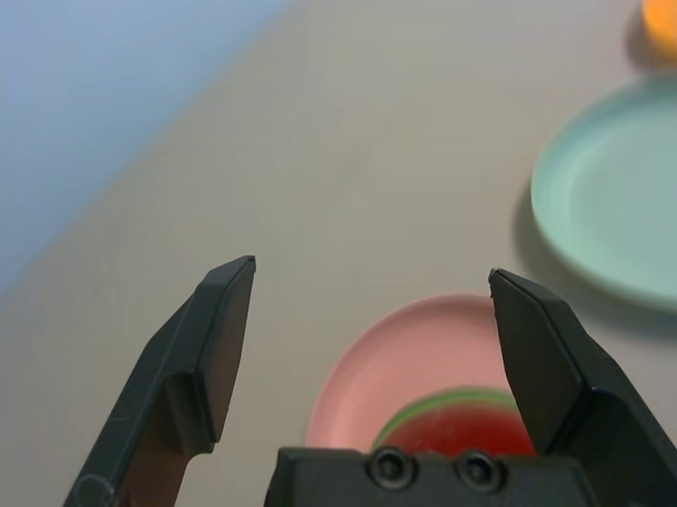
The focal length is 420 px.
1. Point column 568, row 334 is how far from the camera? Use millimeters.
88
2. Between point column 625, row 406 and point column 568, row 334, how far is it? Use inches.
0.7
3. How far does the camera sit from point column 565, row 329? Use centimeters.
9.0
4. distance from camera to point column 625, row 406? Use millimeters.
73
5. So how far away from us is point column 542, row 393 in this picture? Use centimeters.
9.2
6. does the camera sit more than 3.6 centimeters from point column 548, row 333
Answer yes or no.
yes
